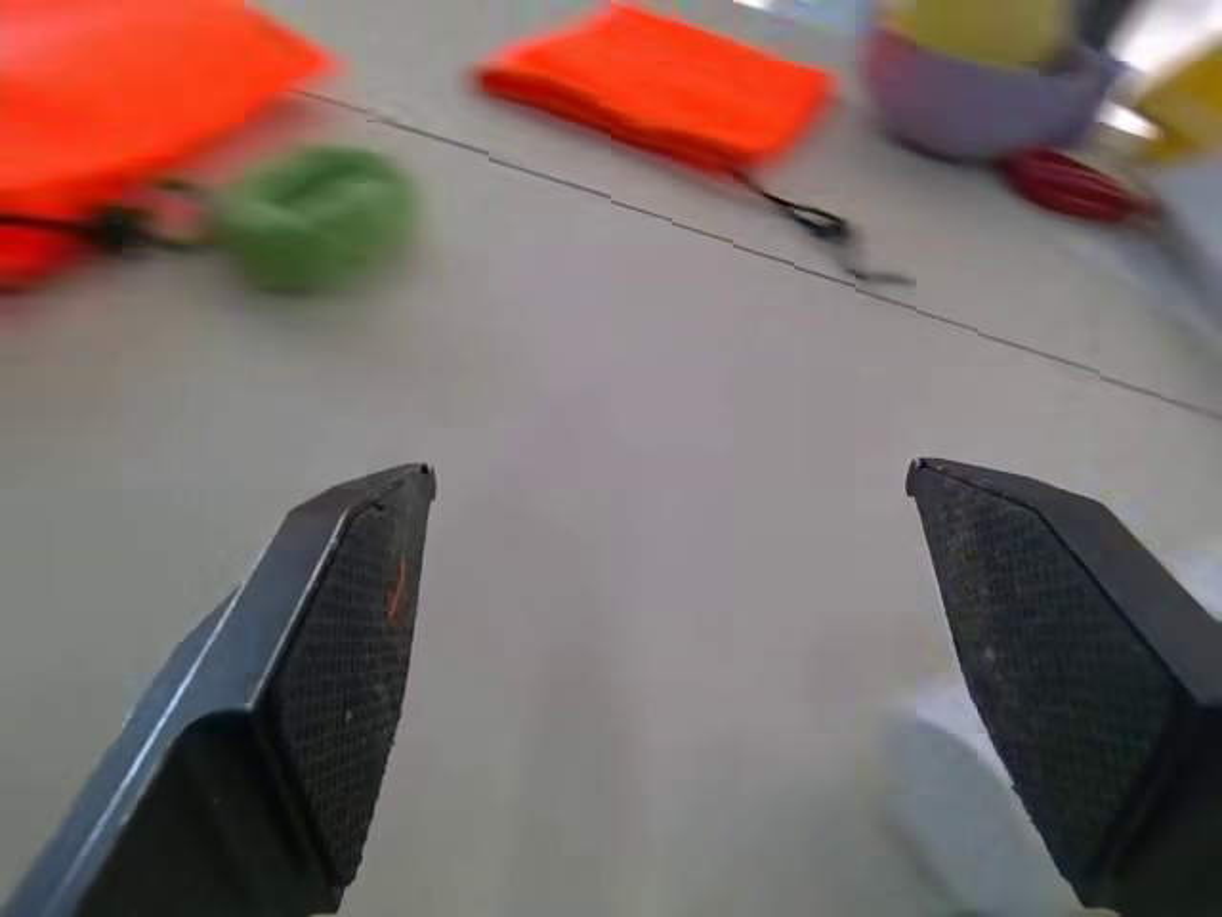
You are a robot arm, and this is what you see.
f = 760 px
Prompt: Could you tell me the width of the fuzzy green charm? A rough figure will do.
Response: 41 millimeters

